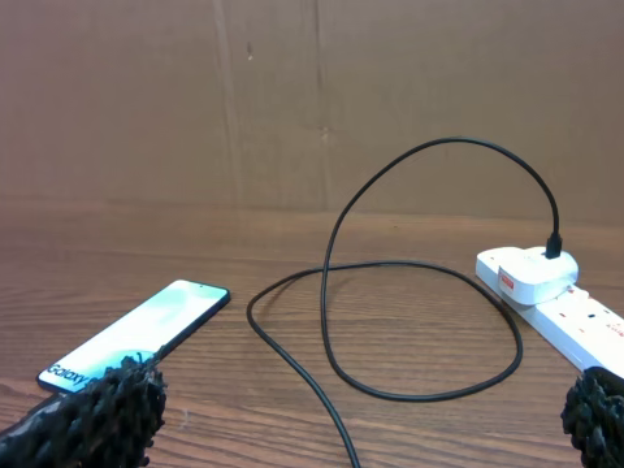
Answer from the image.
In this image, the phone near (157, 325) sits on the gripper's left.
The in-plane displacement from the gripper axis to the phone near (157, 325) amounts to 20.3 cm to the left and 16.9 cm down.
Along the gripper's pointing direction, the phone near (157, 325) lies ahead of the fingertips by 24.5 cm.
